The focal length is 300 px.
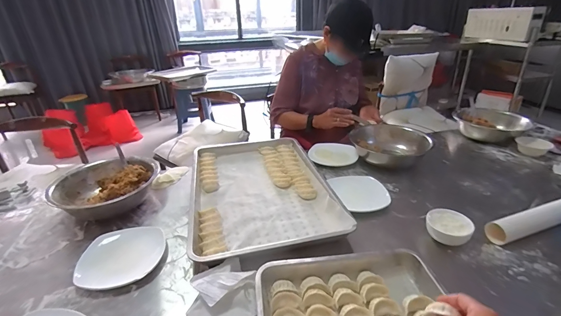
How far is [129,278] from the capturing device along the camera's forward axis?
609 millimetres

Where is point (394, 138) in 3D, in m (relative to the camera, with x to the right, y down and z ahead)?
(0.415, -0.072, 1.073)

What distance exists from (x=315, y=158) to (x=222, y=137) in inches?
24.85

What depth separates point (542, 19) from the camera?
2.068 meters

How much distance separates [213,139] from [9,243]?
89.4 cm

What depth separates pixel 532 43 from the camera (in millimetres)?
2165

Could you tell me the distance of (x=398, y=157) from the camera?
0.983m

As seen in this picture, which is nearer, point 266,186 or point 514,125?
point 266,186

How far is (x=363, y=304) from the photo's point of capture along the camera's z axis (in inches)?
21.18

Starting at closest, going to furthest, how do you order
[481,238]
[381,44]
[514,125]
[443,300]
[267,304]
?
[443,300]
[267,304]
[481,238]
[514,125]
[381,44]

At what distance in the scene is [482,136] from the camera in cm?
113.5

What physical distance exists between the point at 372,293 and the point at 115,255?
0.550 m

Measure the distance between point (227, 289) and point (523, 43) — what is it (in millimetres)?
2735

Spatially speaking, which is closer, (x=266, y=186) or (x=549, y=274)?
(x=549, y=274)

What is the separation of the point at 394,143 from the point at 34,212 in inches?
45.65

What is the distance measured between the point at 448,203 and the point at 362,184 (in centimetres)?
23.7

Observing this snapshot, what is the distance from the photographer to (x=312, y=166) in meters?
0.969

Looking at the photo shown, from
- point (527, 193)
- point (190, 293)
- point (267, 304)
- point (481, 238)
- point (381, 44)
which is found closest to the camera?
point (267, 304)

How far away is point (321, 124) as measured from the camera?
46.14 inches

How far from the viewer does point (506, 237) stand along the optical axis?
648 millimetres

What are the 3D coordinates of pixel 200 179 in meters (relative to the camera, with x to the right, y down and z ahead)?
(-0.251, 0.066, 0.933)

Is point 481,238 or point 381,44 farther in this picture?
point 381,44

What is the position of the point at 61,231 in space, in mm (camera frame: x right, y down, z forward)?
(-569, 191, 777)
